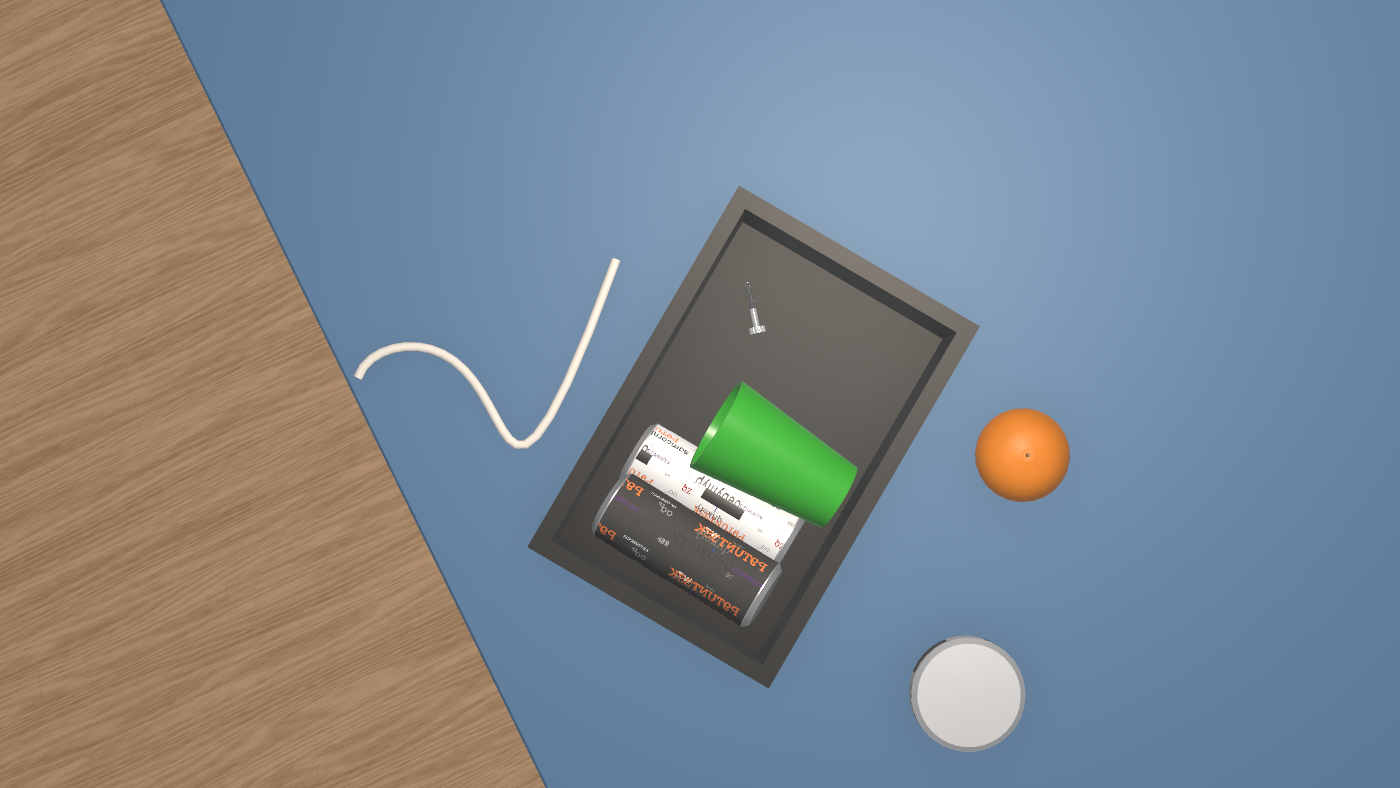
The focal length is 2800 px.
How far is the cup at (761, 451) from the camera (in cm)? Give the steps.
Physical size: about 11.1 cm
Endpoints: (712, 422), (842, 500)
Size in the image = sqrt((842 - 712)^2 + (500 - 422)^2) = 152 px
Depth = focal length * physical size / size in the image = 2800 * 11.1 / 152 = 204.5 cm
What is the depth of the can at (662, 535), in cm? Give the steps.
Physical size: about 13.5 cm
Endpoints: (605, 500), (766, 599)
Size in the image = sqrt((766 - 605)^2 + (599 - 500)^2) = 189 px
Depth = focal length * physical size / size in the image = 2800 * 13.5 / 189 = 200.0 cm
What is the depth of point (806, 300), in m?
2.12
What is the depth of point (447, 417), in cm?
212.4
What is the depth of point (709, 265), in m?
2.01
